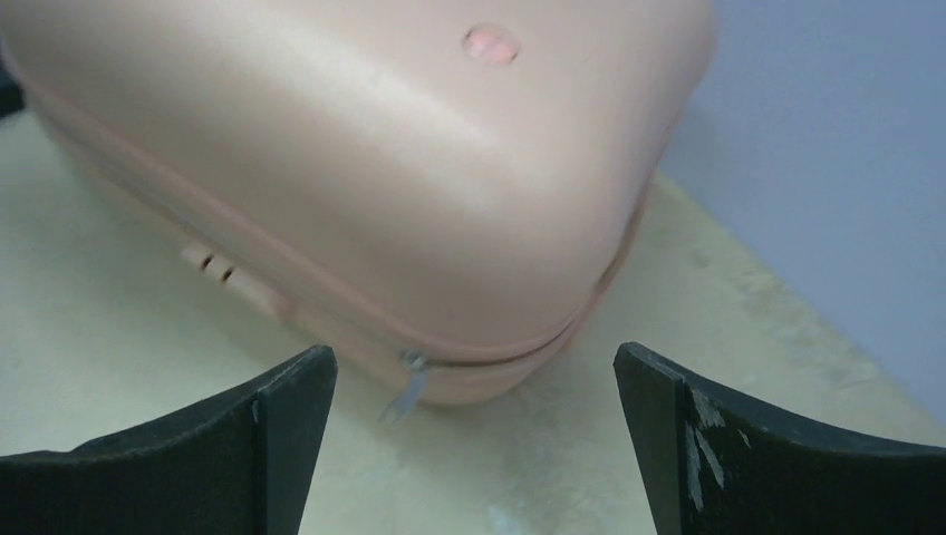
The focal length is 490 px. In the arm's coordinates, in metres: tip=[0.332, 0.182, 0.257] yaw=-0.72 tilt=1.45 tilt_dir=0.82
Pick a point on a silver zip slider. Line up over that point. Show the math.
Silver zip slider: pixel (412, 359)
Where the gripper would land: (398, 507)
Error right in the image ≈ -0.009 m, after correcting for the viewing angle (in raw pixels, the point is right of the landing spot)
Error up in the image ≈ 0.057 m
Image right, in the arm's axes = (cos(yaw), sin(yaw)) = (cos(-0.72), sin(-0.72)) = (0.752, -0.659)
Image up, in the arm's axes = (-sin(yaw), cos(yaw)) = (0.659, 0.752)
Move = error right * image right + error up * image up = -0.009 * (0.752, -0.659) + 0.057 * (0.659, 0.752) = (0.031, 0.049) m
Target = tip + move = (0.332, 0.182) + (0.031, 0.049) = (0.363, 0.231) m
Length of the move = sqrt(0.031^2 + 0.049^2) = 0.058 m
Lined up already (within 0.02 m)? 0.058 >= 0.02, so no
